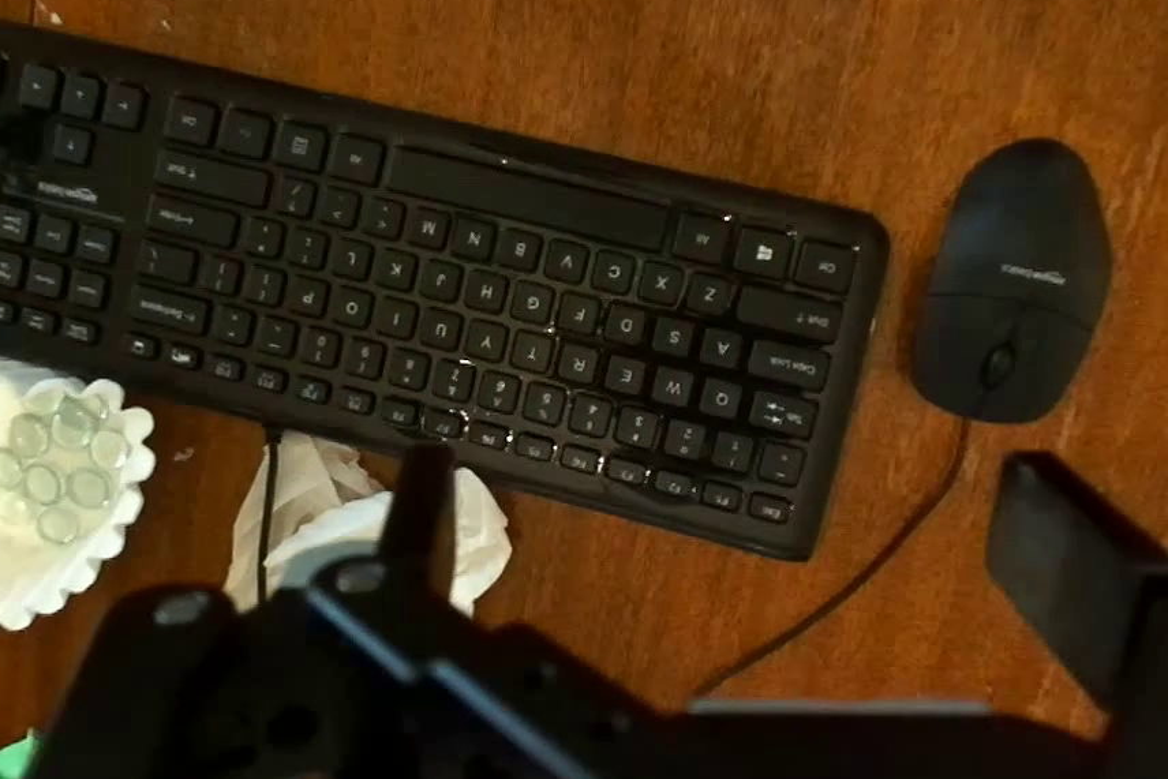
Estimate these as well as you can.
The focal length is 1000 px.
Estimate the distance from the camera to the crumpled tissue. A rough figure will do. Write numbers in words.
Sixteen inches

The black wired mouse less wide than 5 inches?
Yep

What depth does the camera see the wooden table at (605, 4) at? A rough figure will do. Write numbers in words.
Sixteen inches

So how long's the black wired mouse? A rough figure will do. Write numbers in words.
Four inches

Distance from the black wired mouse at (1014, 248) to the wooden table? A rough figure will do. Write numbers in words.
Seven inches

